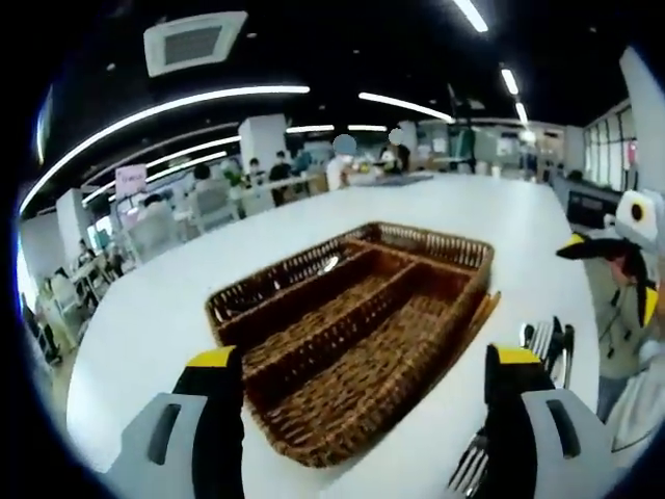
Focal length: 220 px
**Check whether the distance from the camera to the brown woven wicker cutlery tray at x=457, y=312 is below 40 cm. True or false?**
True

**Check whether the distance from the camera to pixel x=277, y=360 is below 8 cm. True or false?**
False

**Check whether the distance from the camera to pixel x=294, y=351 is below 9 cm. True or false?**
False

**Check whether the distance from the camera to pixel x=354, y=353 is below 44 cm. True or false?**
True

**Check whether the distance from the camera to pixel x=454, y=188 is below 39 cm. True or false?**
False

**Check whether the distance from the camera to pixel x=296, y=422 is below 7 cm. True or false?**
False

